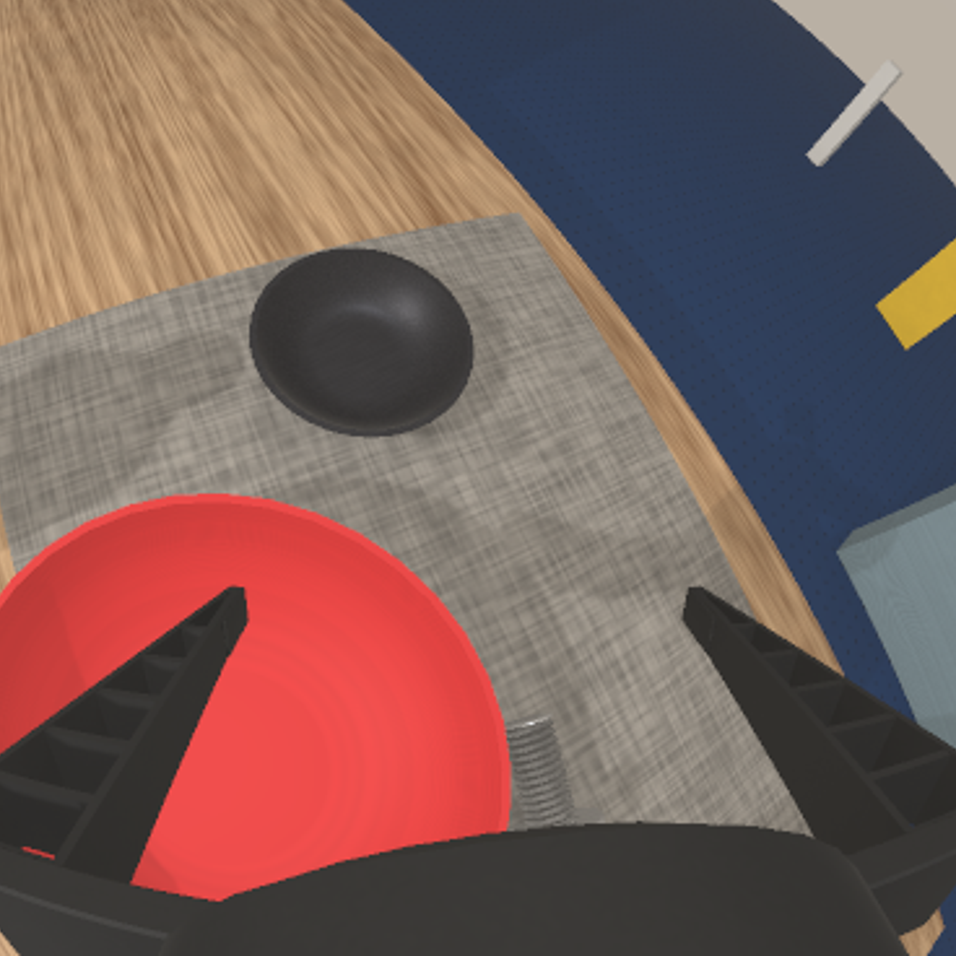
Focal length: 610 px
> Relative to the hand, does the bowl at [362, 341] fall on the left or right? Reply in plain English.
That's left.
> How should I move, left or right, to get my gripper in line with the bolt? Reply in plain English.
The bolt? right.
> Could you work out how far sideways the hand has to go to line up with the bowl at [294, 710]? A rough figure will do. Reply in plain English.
Just about 57 mm left.
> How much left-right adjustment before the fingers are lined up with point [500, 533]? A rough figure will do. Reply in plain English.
Just about 21 mm right.
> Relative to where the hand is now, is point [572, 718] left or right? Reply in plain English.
Right, as far as I can tell.
